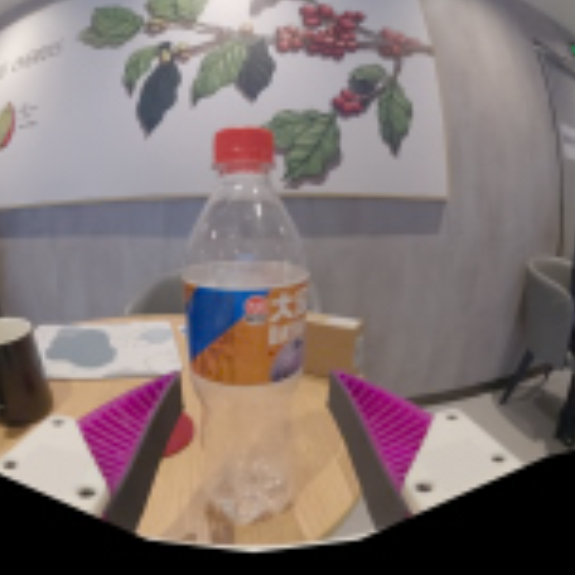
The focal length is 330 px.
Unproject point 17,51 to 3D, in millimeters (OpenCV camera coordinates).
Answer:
(-1483, -1281, 965)

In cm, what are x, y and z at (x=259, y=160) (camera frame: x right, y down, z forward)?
(-1.3, -6.1, 15.1)

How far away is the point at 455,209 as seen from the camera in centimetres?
132.7

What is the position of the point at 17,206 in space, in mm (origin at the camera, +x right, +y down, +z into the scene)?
(-1358, -376, 1216)

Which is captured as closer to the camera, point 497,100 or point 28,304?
point 497,100

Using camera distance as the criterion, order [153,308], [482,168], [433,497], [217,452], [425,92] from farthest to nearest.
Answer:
[482,168]
[425,92]
[153,308]
[217,452]
[433,497]

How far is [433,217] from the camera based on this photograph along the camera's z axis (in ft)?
4.36

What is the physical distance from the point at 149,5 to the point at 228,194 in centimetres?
158.4

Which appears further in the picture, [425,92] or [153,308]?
[425,92]

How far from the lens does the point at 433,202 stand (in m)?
1.31

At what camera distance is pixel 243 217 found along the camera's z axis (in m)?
0.14

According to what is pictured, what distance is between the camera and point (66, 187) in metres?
1.21

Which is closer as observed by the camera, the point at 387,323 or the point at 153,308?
the point at 153,308

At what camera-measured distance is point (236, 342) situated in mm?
143

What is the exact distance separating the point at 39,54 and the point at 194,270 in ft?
6.19

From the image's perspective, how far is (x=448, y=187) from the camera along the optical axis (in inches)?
49.94

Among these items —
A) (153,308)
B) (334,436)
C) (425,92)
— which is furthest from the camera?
(425,92)

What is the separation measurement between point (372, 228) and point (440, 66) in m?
0.86

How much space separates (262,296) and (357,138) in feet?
4.09

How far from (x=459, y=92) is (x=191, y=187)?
1.30m

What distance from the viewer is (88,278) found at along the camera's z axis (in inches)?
53.21

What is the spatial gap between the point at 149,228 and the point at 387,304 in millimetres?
1083

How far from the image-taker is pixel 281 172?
1.23 metres
